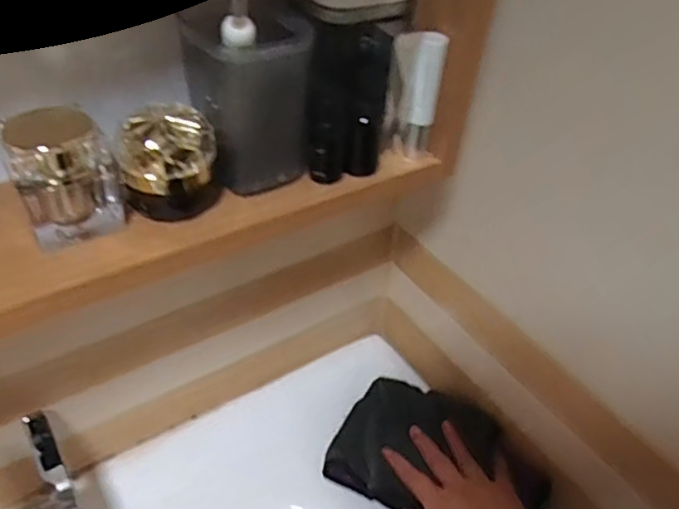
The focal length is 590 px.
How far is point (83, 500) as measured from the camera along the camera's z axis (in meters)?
0.54

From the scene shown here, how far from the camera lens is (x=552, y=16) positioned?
388mm

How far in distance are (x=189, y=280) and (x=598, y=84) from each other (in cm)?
38.5

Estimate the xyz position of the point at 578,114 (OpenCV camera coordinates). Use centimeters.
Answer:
(16.5, -9.7, 41.0)

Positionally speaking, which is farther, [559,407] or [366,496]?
[366,496]

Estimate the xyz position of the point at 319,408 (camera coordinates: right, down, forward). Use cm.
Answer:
(-2.1, 15.9, 61.2)

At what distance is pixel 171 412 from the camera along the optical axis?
58.7 cm

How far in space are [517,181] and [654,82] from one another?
0.14 meters

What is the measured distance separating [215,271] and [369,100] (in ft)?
0.96

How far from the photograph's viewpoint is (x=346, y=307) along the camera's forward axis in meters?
0.66

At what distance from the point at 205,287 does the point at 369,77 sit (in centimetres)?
30.9

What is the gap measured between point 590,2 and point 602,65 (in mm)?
39

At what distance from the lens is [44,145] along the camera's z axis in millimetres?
278

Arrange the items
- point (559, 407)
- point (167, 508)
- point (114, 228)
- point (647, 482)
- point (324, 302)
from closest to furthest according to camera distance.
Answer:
point (114, 228)
point (647, 482)
point (559, 407)
point (167, 508)
point (324, 302)

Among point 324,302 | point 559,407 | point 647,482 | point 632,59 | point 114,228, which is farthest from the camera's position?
point 324,302

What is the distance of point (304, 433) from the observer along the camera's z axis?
590 millimetres

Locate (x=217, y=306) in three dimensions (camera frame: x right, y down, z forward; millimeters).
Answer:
(-121, 52, 592)

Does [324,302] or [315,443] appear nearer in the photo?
[315,443]

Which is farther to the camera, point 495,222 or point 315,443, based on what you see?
point 315,443

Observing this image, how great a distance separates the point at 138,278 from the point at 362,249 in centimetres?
22.2

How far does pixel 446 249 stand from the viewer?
1.820 ft

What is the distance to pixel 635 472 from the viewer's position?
44.5 centimetres

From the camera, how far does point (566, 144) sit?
0.43m
